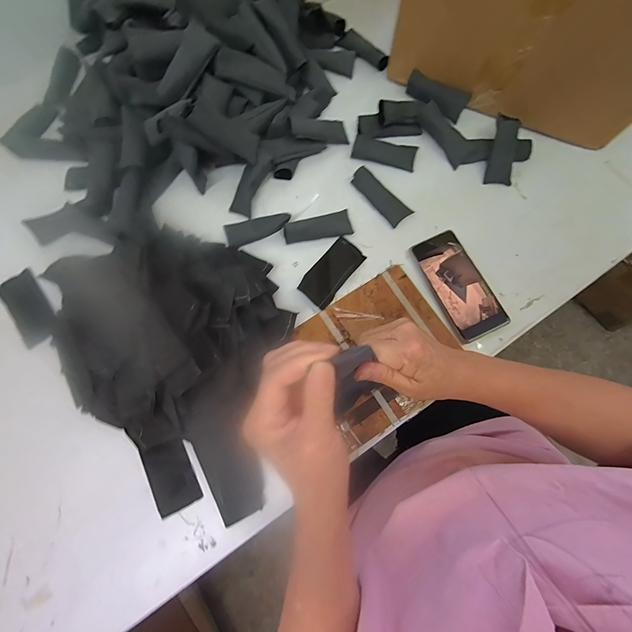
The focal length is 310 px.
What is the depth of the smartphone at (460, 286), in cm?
45.2
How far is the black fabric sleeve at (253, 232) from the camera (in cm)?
48.0
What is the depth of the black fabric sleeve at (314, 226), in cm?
47.6
